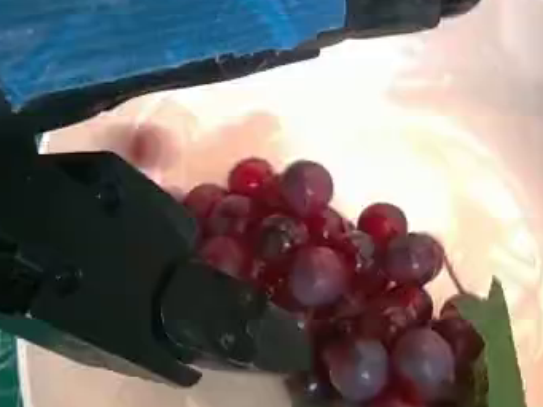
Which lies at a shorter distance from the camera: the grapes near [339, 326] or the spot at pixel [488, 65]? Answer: The grapes near [339, 326]
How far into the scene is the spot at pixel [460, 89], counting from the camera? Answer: 27.2 centimetres
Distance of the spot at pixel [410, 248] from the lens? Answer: 20.4 centimetres
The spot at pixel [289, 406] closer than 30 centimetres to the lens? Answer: Yes
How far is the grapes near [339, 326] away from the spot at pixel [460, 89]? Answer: 13.4 centimetres
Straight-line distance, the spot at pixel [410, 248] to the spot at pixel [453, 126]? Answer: 9.7 centimetres
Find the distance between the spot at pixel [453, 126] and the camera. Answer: 27.8 centimetres
